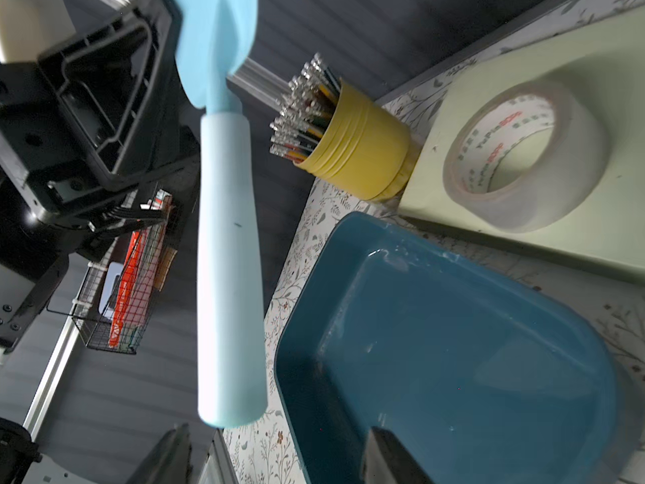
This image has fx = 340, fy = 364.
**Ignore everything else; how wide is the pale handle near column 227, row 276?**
2.1 centimeters

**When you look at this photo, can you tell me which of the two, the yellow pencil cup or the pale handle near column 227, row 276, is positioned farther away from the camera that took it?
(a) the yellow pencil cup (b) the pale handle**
(a) the yellow pencil cup

